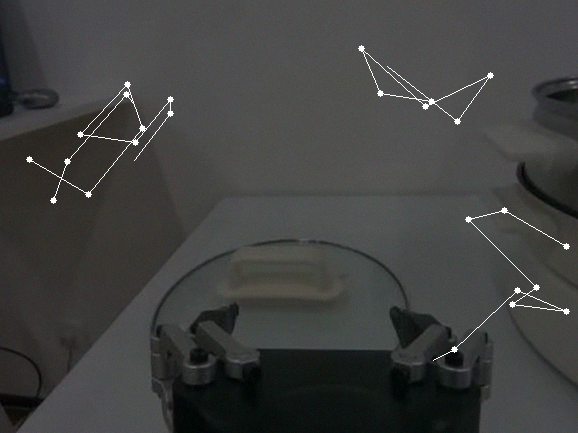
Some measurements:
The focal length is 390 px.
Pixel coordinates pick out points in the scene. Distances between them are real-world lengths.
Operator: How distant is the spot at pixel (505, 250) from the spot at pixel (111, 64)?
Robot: 718 mm
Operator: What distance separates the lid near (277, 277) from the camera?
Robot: 414 mm
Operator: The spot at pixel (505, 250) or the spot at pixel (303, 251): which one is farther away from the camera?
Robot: The spot at pixel (505, 250)
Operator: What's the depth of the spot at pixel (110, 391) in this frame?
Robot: 350 mm
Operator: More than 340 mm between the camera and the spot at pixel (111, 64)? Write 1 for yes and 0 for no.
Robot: 1
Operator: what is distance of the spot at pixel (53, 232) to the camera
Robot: 903 mm
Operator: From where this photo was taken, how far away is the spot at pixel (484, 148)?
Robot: 634 mm
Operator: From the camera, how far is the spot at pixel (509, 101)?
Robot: 599 mm
